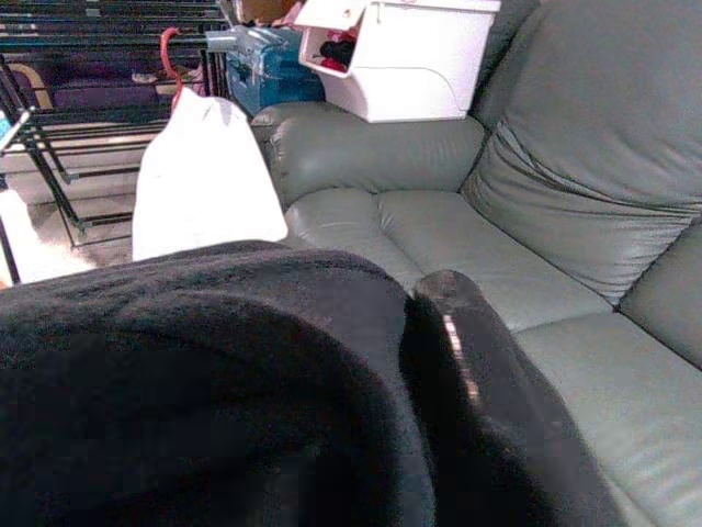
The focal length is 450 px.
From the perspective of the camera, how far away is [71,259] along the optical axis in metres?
1.568

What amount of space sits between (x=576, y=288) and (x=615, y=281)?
0.241ft

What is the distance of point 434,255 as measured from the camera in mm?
914

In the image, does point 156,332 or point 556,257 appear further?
point 556,257

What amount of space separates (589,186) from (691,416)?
46.7 cm

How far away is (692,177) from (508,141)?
0.376 meters

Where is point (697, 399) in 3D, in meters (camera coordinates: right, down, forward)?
(0.525, 0.210, 0.671)

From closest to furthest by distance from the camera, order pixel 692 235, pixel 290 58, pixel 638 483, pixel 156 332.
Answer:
pixel 156 332, pixel 638 483, pixel 692 235, pixel 290 58

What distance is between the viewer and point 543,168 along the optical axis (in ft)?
3.211

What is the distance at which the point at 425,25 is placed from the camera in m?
1.043

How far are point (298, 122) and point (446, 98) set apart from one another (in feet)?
1.328

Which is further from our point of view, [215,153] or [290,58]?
[290,58]

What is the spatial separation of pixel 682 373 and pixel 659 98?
50.0 cm

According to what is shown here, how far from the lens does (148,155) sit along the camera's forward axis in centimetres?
57.7

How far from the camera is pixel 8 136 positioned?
1.097 m

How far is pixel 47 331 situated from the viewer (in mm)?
68

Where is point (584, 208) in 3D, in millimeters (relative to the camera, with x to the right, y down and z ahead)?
(485, -108, 919)

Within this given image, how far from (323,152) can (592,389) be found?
0.732 m

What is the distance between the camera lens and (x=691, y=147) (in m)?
0.812

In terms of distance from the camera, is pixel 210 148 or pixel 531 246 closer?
pixel 210 148

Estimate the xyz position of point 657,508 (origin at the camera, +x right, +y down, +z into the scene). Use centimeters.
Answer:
(37.1, 30.0, 53.6)

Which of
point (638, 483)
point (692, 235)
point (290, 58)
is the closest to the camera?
point (638, 483)

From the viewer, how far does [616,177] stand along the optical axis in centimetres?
88.2
